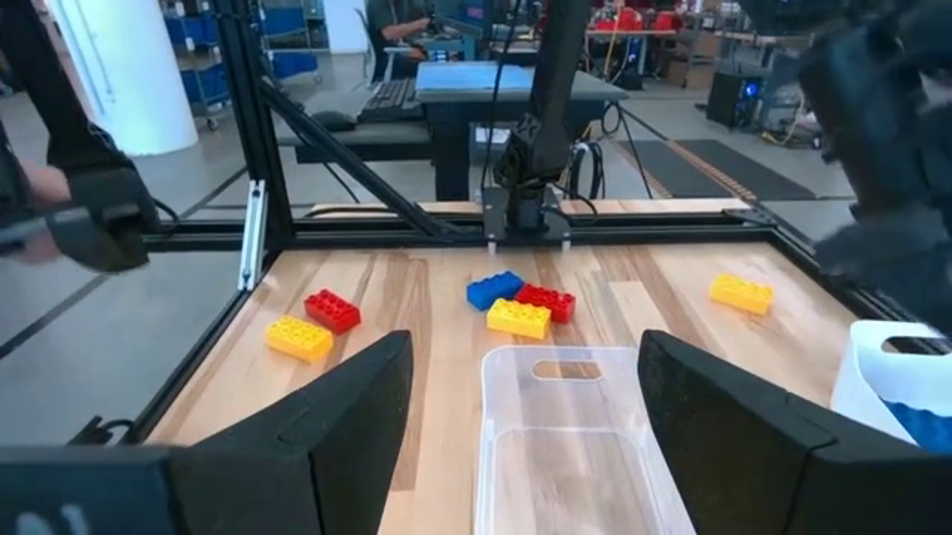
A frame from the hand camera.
- In a mirrored, selfie-style preview of this shot, which way from the small yellow-orange studded plastic brick at x=299, y=339 is the yellow block at x=516, y=318: left or right?
- left
- Would the centre of the photo get closer to the small yellow-orange studded plastic brick at x=299, y=339 if the small yellow-orange studded plastic brick at x=299, y=339 were nudged slightly rightward?
- yes
